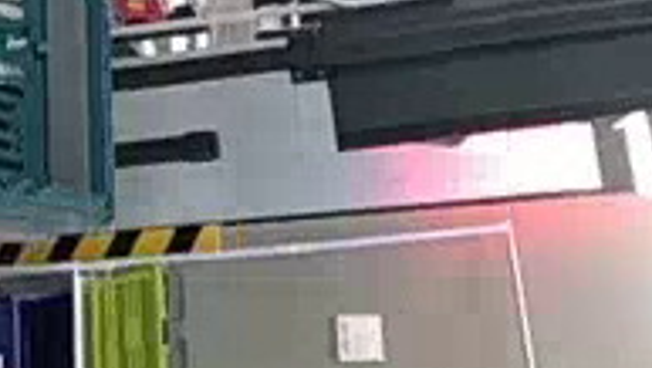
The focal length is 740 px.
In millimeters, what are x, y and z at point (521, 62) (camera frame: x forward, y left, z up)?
(1489, -373, 239)

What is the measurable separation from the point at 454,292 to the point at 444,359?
0.185 metres

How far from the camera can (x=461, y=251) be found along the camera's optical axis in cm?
216.0

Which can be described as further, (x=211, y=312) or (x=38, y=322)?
(x=211, y=312)

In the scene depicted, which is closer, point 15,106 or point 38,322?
point 15,106

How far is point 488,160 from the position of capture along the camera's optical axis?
2185 mm

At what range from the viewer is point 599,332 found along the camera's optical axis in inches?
82.90

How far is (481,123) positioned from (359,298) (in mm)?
783

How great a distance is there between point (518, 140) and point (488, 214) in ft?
0.751

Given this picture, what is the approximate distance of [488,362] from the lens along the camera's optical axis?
2120 millimetres

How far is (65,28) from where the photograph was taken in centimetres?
46.2

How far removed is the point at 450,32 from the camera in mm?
1434

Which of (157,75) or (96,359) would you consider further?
(96,359)

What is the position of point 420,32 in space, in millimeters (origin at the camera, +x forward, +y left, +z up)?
(1436, -176, 293)

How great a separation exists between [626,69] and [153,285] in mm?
1176

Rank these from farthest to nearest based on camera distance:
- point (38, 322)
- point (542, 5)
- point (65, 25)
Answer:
point (38, 322) → point (542, 5) → point (65, 25)

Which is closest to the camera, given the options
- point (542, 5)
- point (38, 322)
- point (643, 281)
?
point (542, 5)

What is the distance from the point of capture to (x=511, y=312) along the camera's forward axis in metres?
2.133

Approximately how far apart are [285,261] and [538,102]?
36.69 inches

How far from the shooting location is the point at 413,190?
7.176ft

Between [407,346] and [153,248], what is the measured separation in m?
0.776

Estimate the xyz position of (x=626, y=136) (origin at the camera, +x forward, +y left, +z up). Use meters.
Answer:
(3.302, -1.238, 0.208)

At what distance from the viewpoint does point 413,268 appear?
215.9 cm
